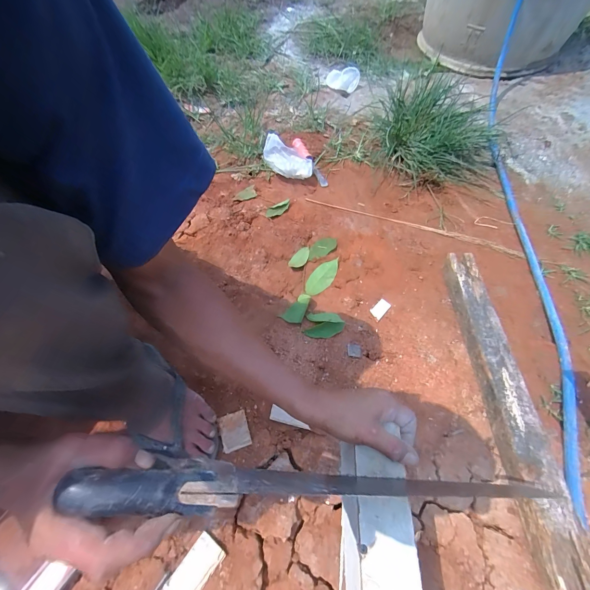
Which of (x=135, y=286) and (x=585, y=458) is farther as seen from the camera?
(x=585, y=458)

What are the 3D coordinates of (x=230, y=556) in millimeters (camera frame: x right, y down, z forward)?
(-95, 385, 441)

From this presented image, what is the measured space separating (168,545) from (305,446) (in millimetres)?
245

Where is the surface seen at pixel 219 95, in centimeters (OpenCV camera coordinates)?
(-28.6, -75.2, 113.1)

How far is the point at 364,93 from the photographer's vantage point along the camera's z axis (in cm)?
110.5

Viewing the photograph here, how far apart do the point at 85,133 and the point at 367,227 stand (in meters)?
0.70

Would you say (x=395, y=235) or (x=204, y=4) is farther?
(x=204, y=4)

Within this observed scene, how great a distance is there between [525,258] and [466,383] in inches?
16.06

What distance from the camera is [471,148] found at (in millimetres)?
910

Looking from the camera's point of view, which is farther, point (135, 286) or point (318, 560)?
point (318, 560)

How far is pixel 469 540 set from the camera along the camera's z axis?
45.1cm

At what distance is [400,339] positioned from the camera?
24.57 inches

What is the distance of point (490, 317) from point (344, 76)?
103.8cm

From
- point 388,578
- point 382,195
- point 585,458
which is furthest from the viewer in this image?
point 382,195

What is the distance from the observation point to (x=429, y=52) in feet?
3.84

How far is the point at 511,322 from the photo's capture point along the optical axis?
640mm

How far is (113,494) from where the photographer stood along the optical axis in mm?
212

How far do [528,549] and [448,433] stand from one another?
17.5 cm

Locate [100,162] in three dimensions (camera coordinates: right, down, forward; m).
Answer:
(-0.126, -0.086, 0.194)

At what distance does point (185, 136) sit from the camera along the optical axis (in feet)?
0.84

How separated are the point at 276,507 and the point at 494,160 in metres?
1.08

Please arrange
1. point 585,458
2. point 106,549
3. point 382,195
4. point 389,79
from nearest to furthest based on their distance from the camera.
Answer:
point 106,549
point 585,458
point 382,195
point 389,79

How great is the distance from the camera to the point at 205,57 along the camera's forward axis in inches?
46.27
